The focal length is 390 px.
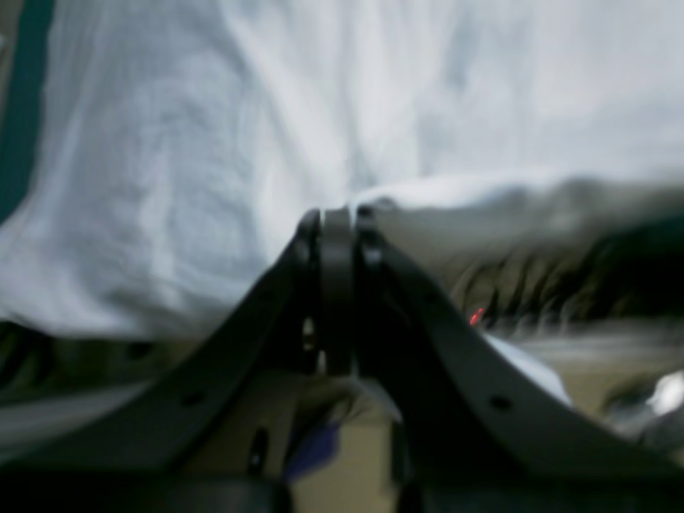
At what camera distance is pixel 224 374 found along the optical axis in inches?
2.45

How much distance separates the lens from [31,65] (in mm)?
546

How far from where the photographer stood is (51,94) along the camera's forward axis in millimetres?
490

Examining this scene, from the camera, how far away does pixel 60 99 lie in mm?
471

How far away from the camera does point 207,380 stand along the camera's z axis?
61mm

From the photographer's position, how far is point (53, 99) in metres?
0.484
